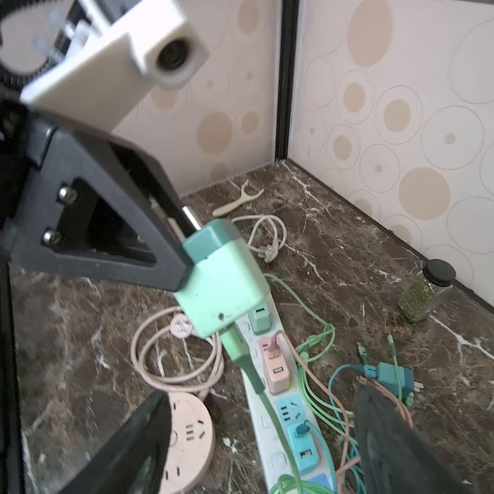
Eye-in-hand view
Would a student be correct in claiming the camera is closer to the plug near [224, 278] than to the strip near [275, 462]?
(A) no
(B) yes
(B) yes
With only the camera's flash as light, would the plug near [224, 278] receive more flash light than the strip near [275, 462]?
(A) no
(B) yes
(B) yes
